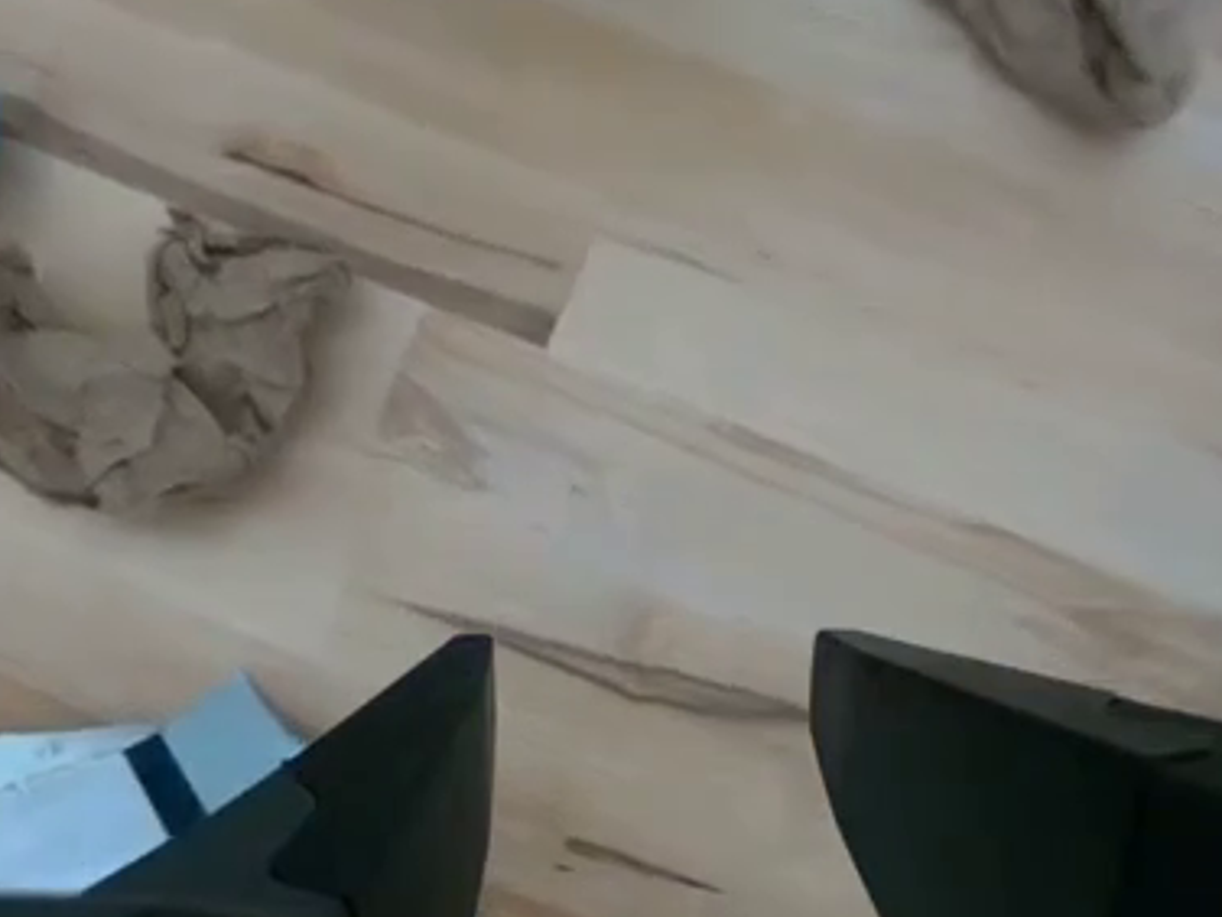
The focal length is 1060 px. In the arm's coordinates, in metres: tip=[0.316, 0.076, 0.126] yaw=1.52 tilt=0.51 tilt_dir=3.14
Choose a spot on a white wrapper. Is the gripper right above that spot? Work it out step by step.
White wrapper: pixel (95, 811)
Going straight down, the gripper lands at: (614, 662)
Error right in the picture ~ -0.110 m
Error up in the picture ~ -0.032 m
Picture right, in the arm's axes = (cos(yaw), sin(yaw)) = (cos(1.52), sin(1.52)) = (0.051, 0.999)
Picture up, in the arm's axes = (-sin(yaw), cos(yaw)) = (-0.999, 0.051)
Move = error right * picture right + error up * picture up = -0.110 * (0.051, 0.999) + (-0.032) * (-0.999, 0.051) = (0.026, -0.112) m
Target = tip + move = (0.316, 0.076) + (0.026, -0.112) = (0.342, -0.036) m
Distance to move = sqrt(0.026**2 + (-0.112)**2) = 0.115 m
Lined up (within 0.02 m)? 0.115 >= 0.02, so no
